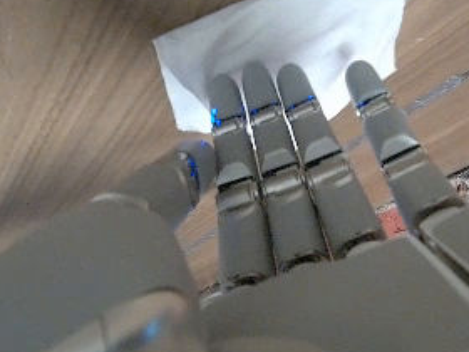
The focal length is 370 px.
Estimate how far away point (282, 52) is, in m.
0.164
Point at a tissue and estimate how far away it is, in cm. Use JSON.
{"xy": [293, 22], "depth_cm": 15.5}
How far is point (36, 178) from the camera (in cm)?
23.5
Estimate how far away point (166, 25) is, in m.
0.156
